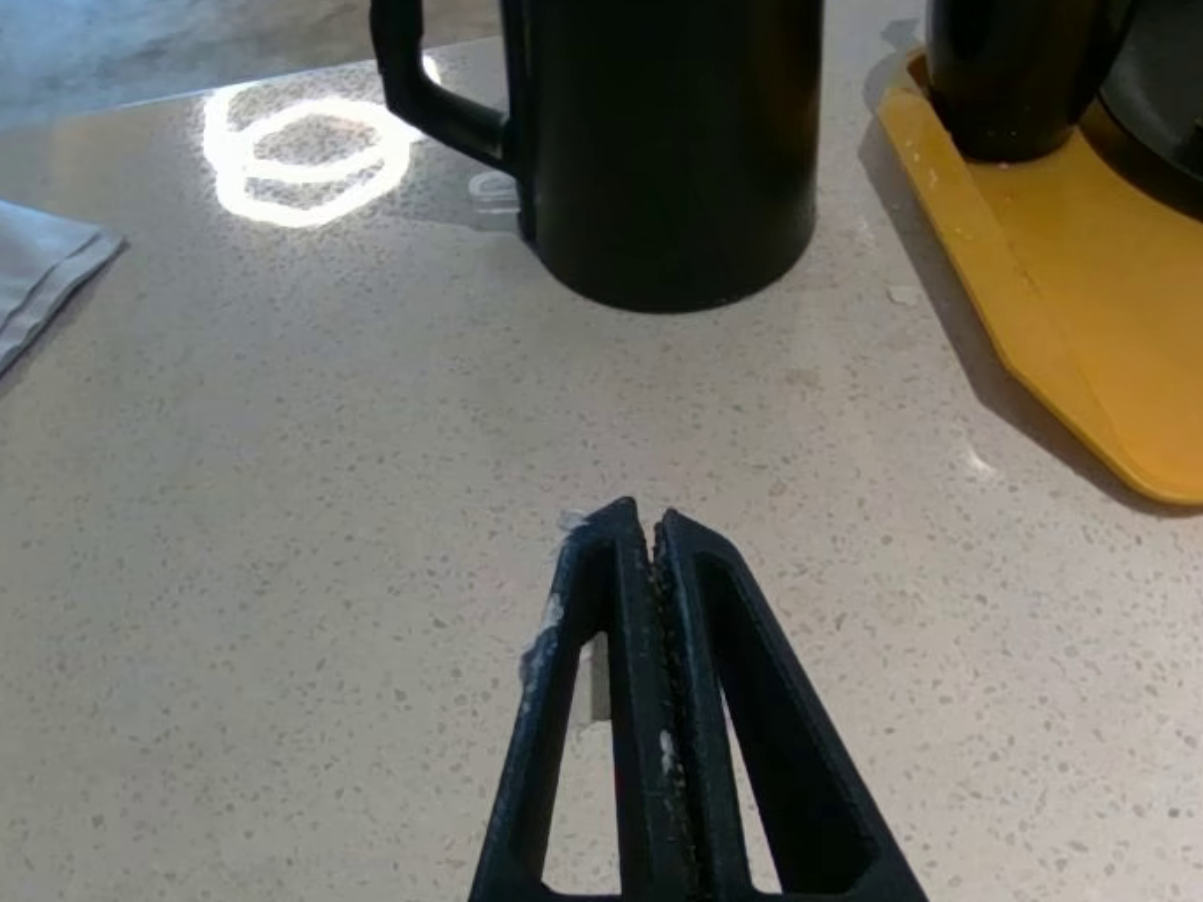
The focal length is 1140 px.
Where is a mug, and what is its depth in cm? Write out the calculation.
Pixel: (1028, 2)
Edge pixels: (928, 54), (1116, 54)
Apparent size = 1116 - 928 = 188 px
True size ≈ 7.9 cm
Distance = focal length * true size / apparent size = 1140 * 7.9 / 188 = 47.9 cm
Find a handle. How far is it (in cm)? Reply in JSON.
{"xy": [450, 116], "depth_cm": 51.0}
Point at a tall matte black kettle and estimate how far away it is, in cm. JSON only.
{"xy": [661, 37], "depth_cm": 41.9}
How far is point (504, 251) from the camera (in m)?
0.56
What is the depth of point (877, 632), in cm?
41.5
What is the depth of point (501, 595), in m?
0.45
